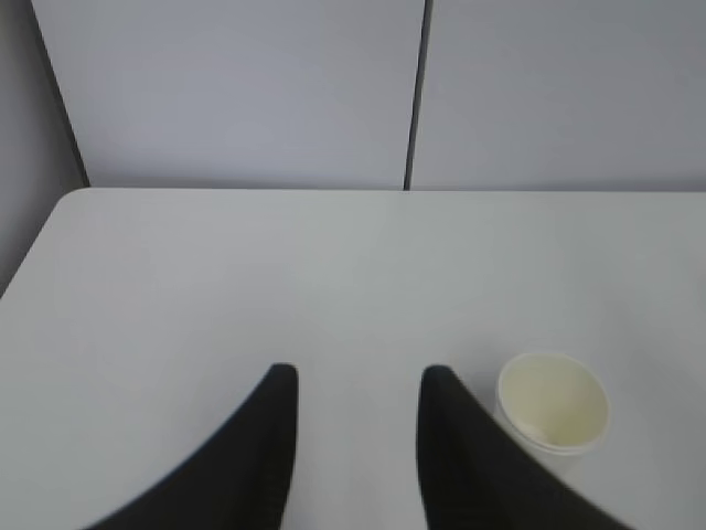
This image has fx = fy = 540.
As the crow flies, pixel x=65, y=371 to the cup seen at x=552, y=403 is 38.6 cm.
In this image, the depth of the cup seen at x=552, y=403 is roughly 40.0 cm.
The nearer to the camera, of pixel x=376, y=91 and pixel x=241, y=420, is pixel x=241, y=420.
